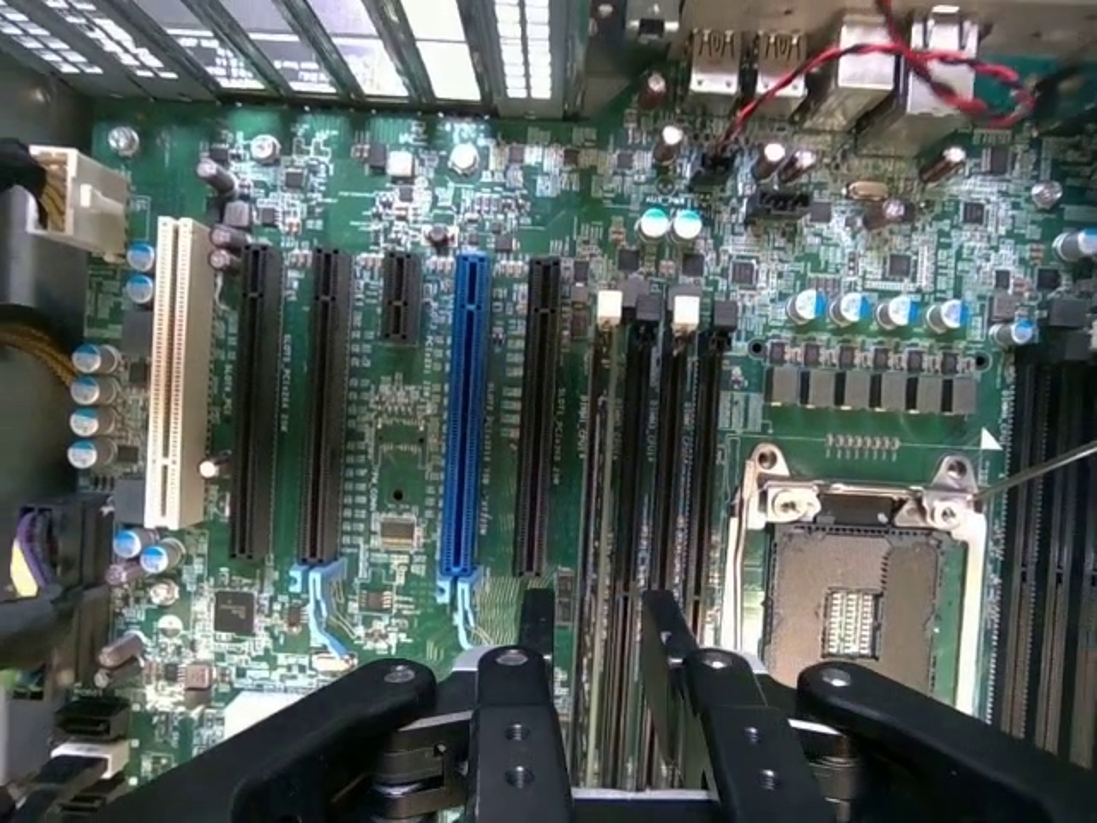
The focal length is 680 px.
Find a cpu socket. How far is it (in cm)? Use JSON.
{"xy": [849, 600], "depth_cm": 19.7}
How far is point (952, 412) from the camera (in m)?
0.192
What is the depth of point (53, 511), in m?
0.176
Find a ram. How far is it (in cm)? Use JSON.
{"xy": [604, 516], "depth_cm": 19.7}
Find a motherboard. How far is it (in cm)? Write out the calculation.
Location: (396, 498)
Edges: (114, 431), (1009, 444)
Apparent size = sqrt((1009 - 114)^2 + (444 - 431)^2) = 895 px
Actual size ≈ 26.5 cm
Depth = focal length * actual size / apparent size = 680 * 26.5 / 895 = 20.1 cm
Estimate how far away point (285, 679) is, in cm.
20.1
